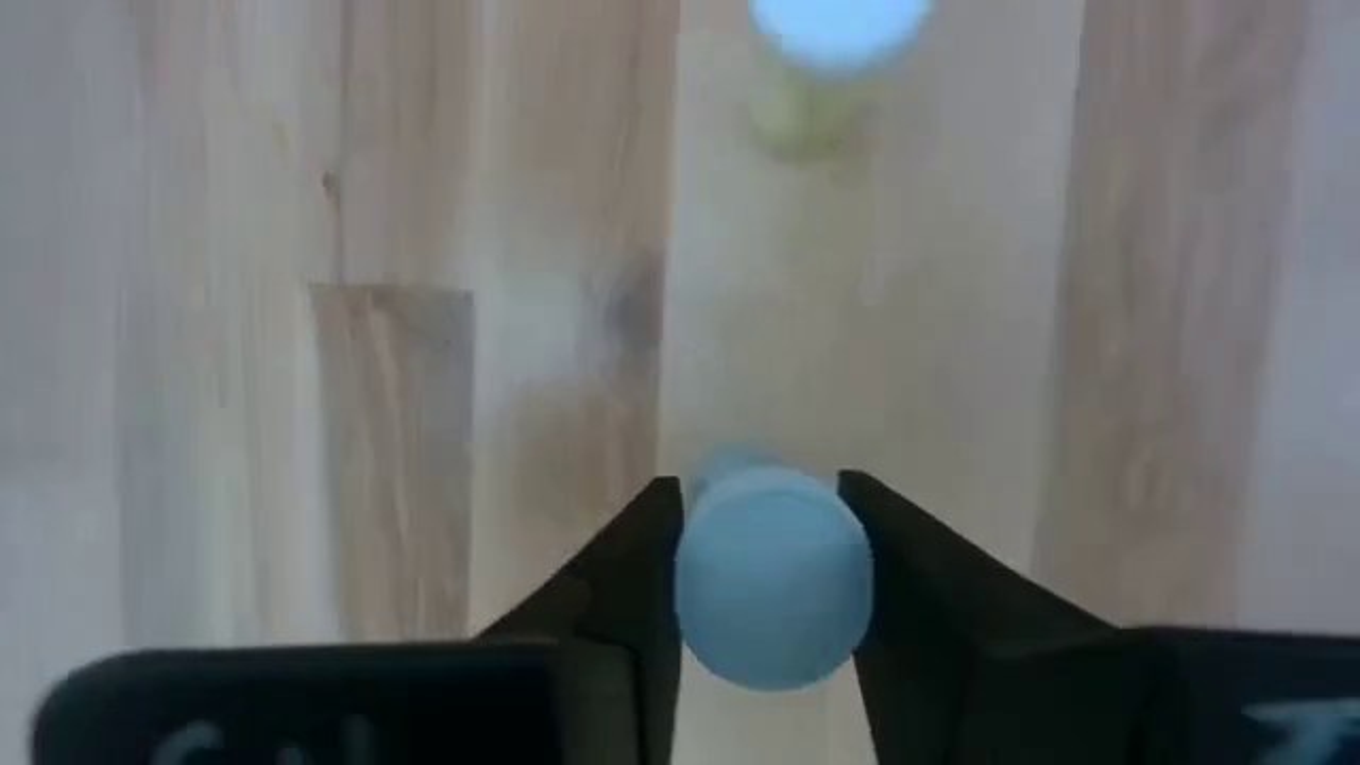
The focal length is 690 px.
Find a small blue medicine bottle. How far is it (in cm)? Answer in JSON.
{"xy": [770, 585], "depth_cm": 8.2}
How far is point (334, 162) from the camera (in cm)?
15.7
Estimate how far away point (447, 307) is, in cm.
15.8
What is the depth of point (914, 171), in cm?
15.0
